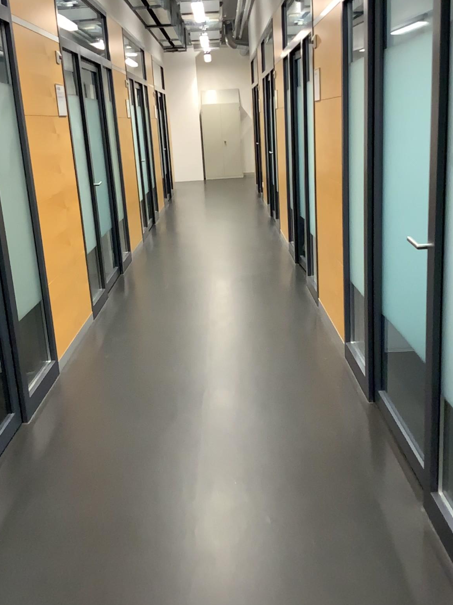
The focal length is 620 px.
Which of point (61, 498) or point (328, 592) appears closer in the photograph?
point (328, 592)

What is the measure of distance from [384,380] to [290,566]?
1.33 meters

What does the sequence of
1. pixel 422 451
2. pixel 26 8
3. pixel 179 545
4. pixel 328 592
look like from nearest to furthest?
1. pixel 328 592
2. pixel 179 545
3. pixel 422 451
4. pixel 26 8

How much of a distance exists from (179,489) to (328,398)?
108cm

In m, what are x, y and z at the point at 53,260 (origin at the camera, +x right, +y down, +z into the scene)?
(-1.08, -0.26, 3.87)

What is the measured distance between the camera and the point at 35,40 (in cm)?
355

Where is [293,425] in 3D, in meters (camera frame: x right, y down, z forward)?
(0.33, 0.61, 3.11)

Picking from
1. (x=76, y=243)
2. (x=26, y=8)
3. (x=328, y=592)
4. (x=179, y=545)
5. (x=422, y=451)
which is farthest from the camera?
(x=76, y=243)

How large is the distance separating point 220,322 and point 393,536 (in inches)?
102

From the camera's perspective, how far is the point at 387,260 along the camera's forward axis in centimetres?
286

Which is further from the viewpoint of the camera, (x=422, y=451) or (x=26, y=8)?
(x=26, y=8)

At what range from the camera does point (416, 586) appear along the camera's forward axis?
2.04 metres

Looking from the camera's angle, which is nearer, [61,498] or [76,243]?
[61,498]

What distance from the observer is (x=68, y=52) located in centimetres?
433

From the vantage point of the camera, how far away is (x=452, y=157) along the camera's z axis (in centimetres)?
187

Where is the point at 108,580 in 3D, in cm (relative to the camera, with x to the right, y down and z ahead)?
(-39, 93, 214)

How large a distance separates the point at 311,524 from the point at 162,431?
1010mm

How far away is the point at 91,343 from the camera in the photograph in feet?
14.3

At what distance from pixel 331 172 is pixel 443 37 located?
207 cm

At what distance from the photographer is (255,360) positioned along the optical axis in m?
3.95

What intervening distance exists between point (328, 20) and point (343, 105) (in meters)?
0.57

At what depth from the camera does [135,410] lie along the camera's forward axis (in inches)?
132

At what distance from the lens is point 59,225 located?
4.00 metres
